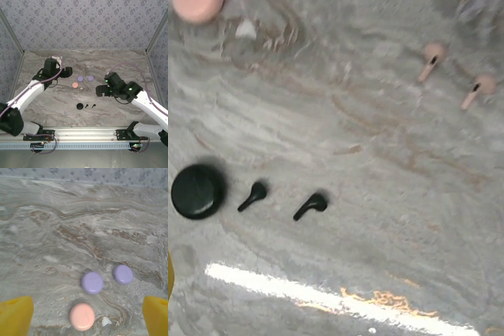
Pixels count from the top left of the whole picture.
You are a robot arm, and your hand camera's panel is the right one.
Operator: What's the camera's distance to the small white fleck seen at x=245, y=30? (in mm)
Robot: 335
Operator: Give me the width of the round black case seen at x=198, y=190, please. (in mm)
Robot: 46
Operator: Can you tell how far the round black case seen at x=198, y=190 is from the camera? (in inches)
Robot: 12.1
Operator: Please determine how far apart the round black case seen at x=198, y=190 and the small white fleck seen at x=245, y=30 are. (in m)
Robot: 0.152
